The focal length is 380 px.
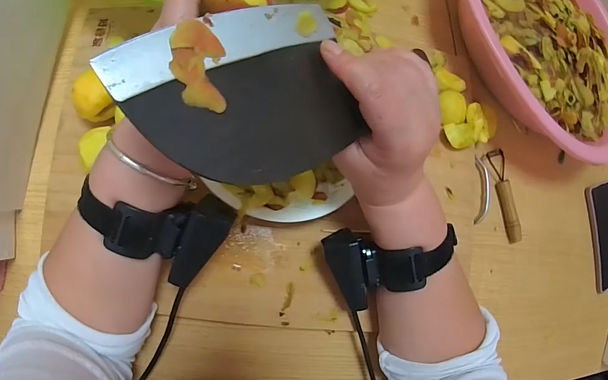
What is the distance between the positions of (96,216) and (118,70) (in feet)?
0.402

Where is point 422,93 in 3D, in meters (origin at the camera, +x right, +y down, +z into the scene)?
(0.079, -0.064, 0.238)

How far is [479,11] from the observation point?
344mm

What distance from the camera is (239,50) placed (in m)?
0.186

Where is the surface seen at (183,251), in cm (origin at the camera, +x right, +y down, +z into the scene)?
(-8.4, 4.3, 25.7)

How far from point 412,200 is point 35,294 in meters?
0.293

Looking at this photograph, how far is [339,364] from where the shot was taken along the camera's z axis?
0.357 m

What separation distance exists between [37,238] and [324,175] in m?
0.294

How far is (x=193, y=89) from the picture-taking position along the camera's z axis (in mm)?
165

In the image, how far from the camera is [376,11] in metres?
0.428

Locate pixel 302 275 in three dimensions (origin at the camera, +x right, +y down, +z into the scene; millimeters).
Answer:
(-1, 79, 349)

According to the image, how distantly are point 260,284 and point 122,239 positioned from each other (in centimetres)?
15.0

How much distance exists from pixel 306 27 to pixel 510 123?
345 mm

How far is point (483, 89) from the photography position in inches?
16.93

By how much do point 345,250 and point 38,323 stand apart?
9.87 inches

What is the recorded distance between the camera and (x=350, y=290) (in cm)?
32.0

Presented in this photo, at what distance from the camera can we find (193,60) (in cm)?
16.6

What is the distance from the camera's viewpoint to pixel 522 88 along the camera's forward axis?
13.54 inches

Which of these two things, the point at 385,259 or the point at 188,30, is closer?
the point at 188,30
